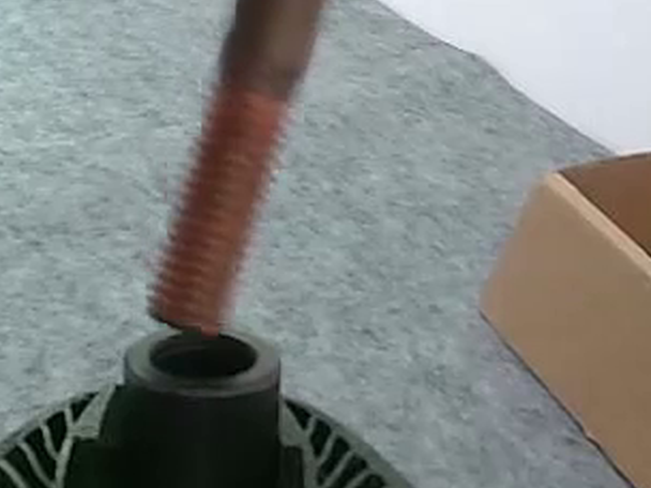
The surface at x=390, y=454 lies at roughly 31.8 cm from the camera.
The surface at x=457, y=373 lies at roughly 35.6 cm from the camera.
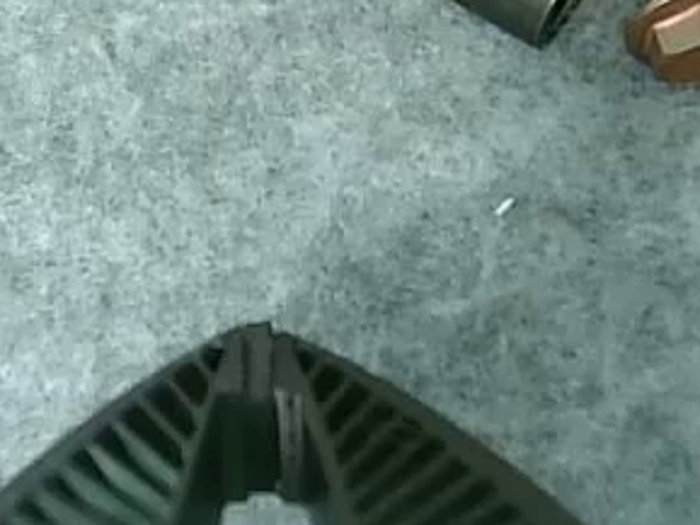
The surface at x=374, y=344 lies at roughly 17.2 cm from the camera.
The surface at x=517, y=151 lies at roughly 18.0 cm from the camera.
